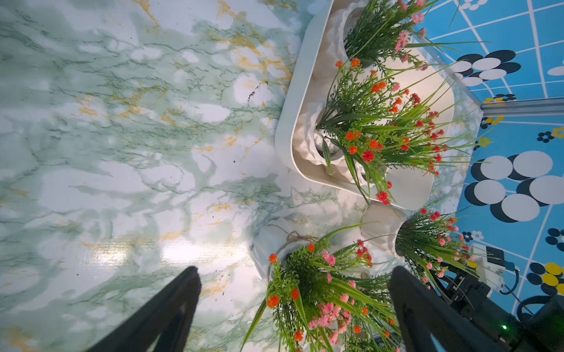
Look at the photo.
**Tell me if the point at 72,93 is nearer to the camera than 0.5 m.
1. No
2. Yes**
2

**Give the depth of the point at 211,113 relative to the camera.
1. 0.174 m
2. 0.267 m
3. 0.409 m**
2

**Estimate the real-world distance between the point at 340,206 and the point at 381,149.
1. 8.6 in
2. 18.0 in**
1

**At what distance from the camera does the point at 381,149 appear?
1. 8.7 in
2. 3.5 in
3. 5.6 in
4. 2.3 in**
1

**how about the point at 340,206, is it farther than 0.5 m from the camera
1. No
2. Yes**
1

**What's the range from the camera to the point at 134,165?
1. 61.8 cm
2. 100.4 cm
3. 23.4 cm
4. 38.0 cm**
3

